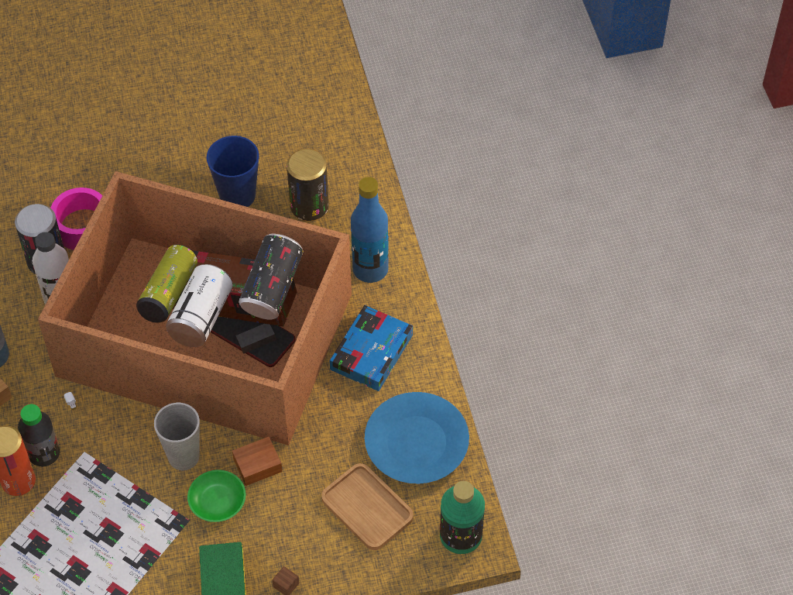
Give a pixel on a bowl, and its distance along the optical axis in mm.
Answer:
(216,496), 2843 mm

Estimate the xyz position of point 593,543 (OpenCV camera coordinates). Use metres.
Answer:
(0.411, 0.512, 3.846)

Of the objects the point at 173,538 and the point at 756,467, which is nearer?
the point at 173,538

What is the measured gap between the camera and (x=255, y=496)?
284.6 centimetres

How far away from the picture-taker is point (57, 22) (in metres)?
3.385

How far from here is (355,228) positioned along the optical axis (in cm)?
295.4

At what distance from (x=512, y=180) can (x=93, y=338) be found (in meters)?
1.751

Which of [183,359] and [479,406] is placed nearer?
[183,359]

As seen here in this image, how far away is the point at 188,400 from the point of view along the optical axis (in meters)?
2.881

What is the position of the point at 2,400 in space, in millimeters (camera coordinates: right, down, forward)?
(-626, 164, 2932)

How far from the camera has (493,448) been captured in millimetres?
3972

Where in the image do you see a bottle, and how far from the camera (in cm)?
(38, 436), 280.4 cm

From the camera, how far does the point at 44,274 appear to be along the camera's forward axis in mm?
2935

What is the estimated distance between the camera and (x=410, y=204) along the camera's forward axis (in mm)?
4330

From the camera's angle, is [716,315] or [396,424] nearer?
[396,424]

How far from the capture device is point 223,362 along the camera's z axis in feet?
9.768

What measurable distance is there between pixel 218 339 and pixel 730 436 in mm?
1430

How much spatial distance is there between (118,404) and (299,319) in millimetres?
324

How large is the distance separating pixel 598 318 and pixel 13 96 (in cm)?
148.5
